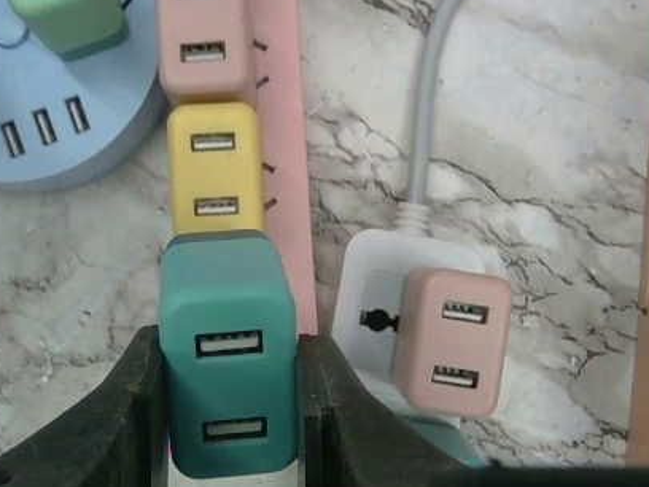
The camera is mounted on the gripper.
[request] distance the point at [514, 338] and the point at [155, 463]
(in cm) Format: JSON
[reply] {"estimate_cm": 20.1}
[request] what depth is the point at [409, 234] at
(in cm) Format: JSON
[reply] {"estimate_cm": 25.1}
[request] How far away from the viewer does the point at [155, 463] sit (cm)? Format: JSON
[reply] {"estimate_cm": 9.3}
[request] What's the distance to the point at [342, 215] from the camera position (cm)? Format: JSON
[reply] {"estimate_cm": 26.6}
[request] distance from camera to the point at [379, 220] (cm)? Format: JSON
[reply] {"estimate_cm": 26.7}
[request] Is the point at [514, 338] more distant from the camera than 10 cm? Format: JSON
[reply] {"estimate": true}
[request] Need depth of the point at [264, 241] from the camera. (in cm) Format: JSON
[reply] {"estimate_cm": 14.8}
